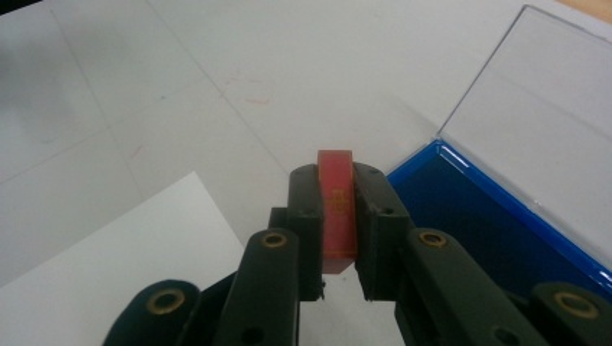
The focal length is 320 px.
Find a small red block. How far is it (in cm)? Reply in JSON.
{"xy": [337, 209], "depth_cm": 9.3}
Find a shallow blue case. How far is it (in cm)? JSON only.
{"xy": [490, 216], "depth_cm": 17.5}
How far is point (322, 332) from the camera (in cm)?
16.6
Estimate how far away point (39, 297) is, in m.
0.189
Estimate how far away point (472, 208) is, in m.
0.178
